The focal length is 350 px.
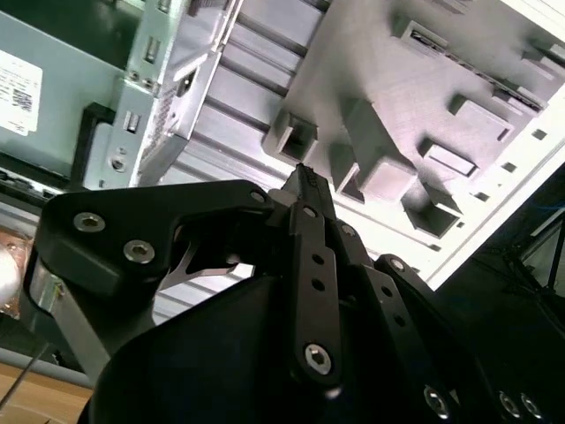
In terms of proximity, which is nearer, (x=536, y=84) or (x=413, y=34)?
(x=413, y=34)

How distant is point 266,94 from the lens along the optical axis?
33.1cm

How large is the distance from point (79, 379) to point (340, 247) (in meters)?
0.986

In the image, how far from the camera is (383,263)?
0.122 metres

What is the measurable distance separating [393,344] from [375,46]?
0.286 metres

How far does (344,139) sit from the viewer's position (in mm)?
344

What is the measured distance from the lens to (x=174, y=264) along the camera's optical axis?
3.87 inches

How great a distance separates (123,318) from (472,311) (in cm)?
176.3

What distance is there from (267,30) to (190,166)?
0.511 ft

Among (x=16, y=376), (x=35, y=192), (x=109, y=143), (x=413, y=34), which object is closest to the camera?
(x=109, y=143)

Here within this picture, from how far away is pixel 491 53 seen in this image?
29.8cm

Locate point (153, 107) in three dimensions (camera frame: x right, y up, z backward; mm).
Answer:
(-63, 50, -171)

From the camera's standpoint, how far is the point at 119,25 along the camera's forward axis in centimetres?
28.6

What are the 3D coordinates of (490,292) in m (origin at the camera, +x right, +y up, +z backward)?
(0.884, -0.354, -1.465)

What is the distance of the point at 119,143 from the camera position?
182 mm

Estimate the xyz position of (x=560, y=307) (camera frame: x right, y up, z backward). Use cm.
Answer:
(87.1, -30.8, -108.0)

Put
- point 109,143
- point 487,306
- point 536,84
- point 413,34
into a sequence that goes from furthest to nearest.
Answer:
1. point 487,306
2. point 536,84
3. point 413,34
4. point 109,143

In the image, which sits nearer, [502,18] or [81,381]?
[502,18]

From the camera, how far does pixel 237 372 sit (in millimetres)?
64

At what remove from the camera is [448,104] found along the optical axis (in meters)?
0.322

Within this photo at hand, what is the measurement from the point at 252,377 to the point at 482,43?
1.104ft

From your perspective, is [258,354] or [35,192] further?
[35,192]
